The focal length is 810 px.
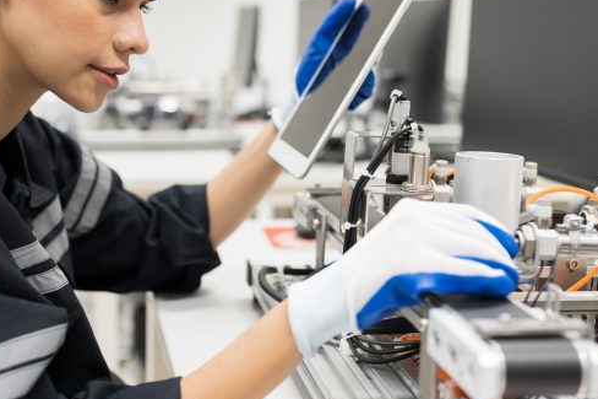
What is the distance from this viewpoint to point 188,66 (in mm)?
4863

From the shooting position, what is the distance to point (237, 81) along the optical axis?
3.80 metres

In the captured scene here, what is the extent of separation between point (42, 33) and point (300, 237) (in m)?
0.84

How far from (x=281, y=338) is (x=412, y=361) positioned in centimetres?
18

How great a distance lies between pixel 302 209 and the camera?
4.30 feet

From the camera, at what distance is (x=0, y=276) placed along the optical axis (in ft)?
2.61

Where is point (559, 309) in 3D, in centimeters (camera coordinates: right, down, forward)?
(27, 11, 85)

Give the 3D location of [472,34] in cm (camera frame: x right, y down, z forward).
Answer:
(36, -34, 169)

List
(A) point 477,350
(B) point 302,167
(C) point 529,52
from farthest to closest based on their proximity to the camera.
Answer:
1. (C) point 529,52
2. (B) point 302,167
3. (A) point 477,350

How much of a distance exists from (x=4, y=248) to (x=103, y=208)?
0.51m

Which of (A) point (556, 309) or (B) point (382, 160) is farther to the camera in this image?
(B) point (382, 160)

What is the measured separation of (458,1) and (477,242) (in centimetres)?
429

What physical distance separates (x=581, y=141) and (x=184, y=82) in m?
2.30

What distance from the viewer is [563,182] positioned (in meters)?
1.43

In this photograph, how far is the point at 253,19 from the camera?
382cm

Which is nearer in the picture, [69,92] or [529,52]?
[69,92]

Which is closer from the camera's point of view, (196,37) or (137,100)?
(137,100)

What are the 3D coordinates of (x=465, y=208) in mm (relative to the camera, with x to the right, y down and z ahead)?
(166, 8, 814)

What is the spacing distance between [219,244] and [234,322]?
13.3 inches

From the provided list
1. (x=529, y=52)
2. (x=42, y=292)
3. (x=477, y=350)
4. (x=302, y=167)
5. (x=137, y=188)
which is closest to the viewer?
(x=477, y=350)

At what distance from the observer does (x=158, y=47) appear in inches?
189

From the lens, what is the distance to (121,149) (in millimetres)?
2991

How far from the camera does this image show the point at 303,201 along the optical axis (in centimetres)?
131
